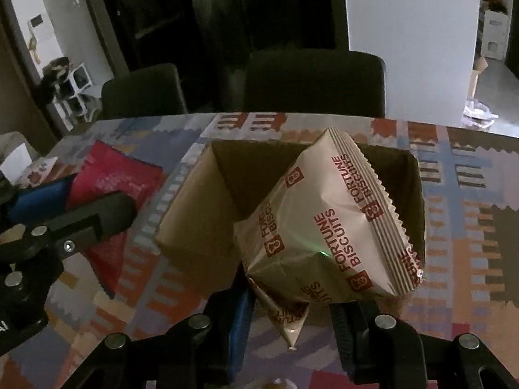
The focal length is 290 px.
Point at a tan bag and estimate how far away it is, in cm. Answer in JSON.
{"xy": [327, 234], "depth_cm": 8.5}
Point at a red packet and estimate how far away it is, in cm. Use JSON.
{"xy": [107, 171], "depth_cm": 12.2}
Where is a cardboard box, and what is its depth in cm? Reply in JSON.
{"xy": [234, 175], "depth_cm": 35.7}
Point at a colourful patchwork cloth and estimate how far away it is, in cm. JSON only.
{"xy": [496, 276], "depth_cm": 29.9}
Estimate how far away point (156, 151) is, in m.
0.615
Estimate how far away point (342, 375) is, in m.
0.262
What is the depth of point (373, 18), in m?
1.039
